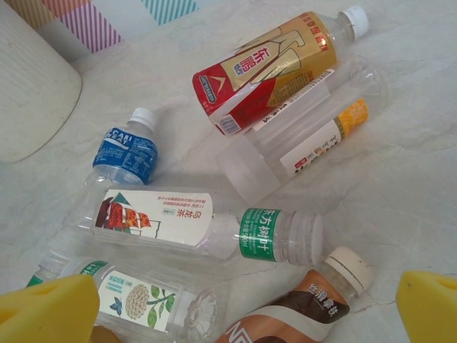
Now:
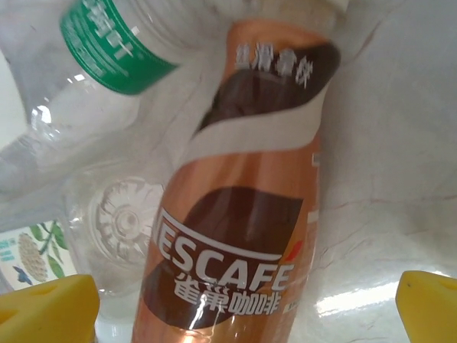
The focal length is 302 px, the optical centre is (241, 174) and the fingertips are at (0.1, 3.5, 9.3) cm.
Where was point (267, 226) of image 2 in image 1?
out of view
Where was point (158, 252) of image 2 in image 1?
out of view
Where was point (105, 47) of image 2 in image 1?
[257, 241]
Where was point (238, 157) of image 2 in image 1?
[289, 327]
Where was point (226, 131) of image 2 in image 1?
[289, 313]
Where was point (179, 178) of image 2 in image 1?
[259, 319]
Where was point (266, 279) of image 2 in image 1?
out of view
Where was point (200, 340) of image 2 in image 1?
out of view
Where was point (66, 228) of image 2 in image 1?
[177, 301]
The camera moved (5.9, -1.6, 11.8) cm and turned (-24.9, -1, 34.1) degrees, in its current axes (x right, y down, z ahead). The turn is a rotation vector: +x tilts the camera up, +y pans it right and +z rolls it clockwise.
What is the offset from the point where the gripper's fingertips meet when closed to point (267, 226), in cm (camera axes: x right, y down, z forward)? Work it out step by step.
Same point in image 1: out of view, so can't triangulate
Estimated depth ≈ 8.4 cm
Right of the camera = (x − centre x) × depth ÷ focal length = (267 − 241) × 8.4 ÷ 302 = 0.7 cm
Down from the camera = (y − centre y) × depth ÷ focal length = (226 − 174) × 8.4 ÷ 302 = 1.4 cm
From the fingertips = (right, down, depth) − fingertips = (0.7, 1.4, 8.4) − (0.1, 3.5, 9.3) = (0.6, -2.1, -0.9) cm
Would the fingertips close on that exact spot? no
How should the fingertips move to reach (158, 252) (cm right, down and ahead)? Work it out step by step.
Same point in image 1: out of view, so can't triangulate
Estimated depth ≈ 9.3 cm
Right of the camera = (x − centre x) × depth ÷ focal length = (158 − 241) × 9.3 ÷ 302 = -2.6 cm
Down from the camera = (y − centre y) × depth ÷ focal length = (252 − 174) × 9.3 ÷ 302 = 2.4 cm
From the fingertips = (right, down, depth) − fingertips = (-2.6, 2.4, 9.3) − (0.1, 3.5, 9.3) = (-2.7, -1.1, 0.0) cm
Would the fingertips close on that exact spot? maybe
